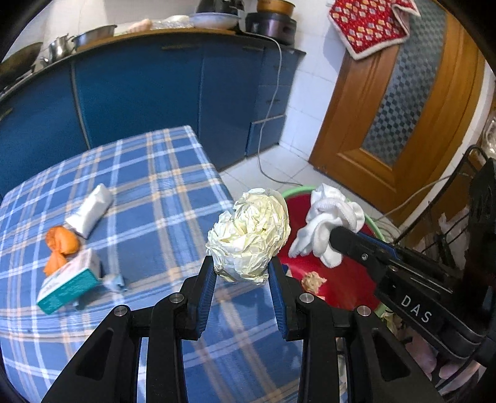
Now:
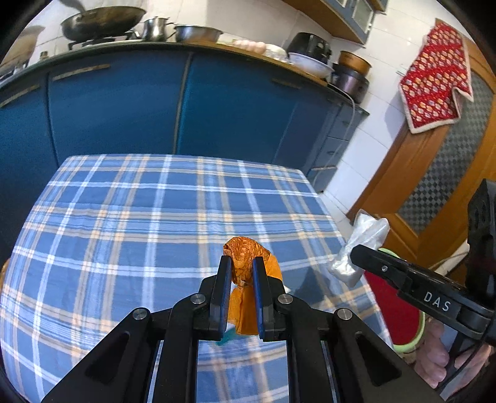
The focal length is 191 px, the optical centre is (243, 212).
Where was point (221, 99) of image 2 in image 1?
[114, 88]
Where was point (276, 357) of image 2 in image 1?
hidden
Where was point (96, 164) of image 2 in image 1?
[19, 192]
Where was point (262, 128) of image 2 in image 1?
[171, 98]
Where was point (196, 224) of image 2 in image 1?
[64, 215]
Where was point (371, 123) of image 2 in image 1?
[310, 61]
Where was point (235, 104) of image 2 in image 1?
[130, 87]
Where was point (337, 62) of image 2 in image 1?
[256, 11]
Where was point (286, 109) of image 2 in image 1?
[193, 71]
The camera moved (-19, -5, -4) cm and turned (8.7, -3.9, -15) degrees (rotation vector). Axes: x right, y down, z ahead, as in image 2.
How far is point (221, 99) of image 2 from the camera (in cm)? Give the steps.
Match in image 1: (114, 88)
Lens distortion: too large to triangulate
Estimated depth: about 50.2 cm
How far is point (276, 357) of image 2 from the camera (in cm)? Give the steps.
Match in image 1: hidden, so can't triangulate
Estimated depth: about 15.3 cm
